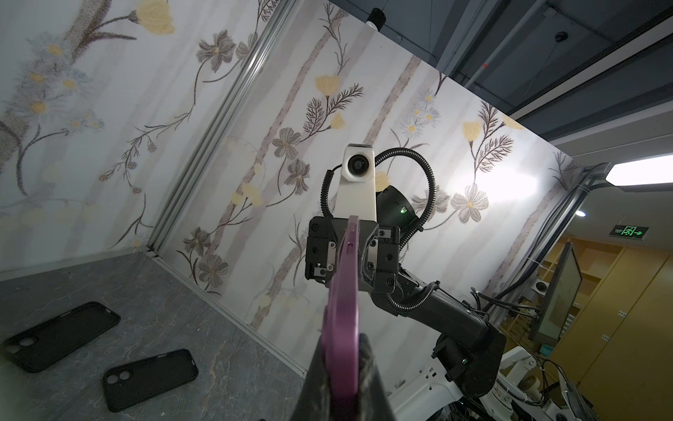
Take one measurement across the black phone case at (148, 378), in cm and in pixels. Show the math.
Physical size ≈ 7.4 cm
Edge pixels: (141, 360), (156, 395)
Size in the image = √((156 - 141)² + (395 - 360)²) = 38 px
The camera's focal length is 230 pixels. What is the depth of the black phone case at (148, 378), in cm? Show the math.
Distance from the camera = focal length · physical size / size in the image = 230 · 7.4 / 38 = 44.8 cm
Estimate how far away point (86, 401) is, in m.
0.378
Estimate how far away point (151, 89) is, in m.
0.561
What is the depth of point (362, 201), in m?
0.257
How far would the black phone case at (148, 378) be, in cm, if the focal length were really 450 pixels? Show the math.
Distance from the camera = focal length · physical size / size in the image = 450 · 7.4 / 38 = 87.6 cm
